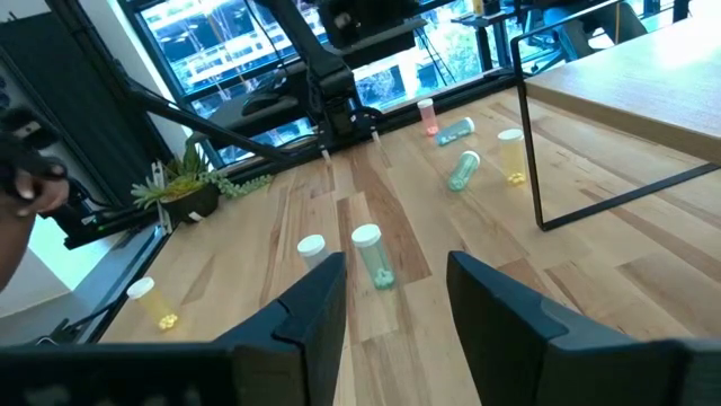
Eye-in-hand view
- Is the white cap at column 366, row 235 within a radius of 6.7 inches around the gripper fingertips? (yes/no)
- No
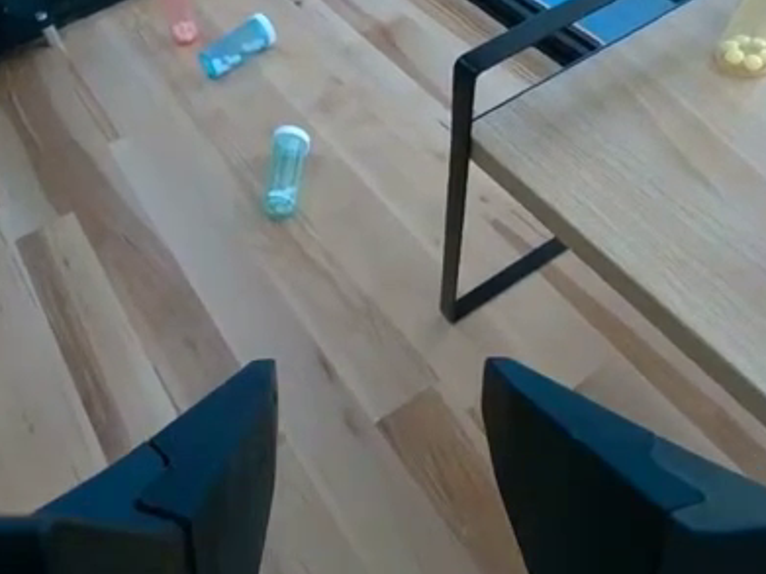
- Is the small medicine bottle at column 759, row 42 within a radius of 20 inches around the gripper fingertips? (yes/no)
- Yes
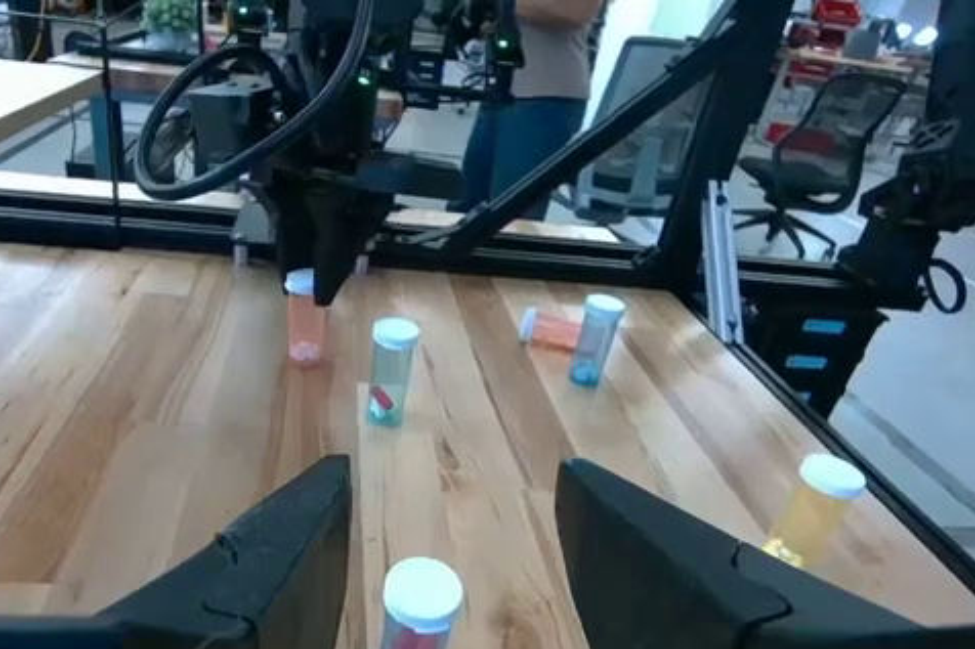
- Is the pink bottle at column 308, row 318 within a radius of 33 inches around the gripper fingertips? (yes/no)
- Yes
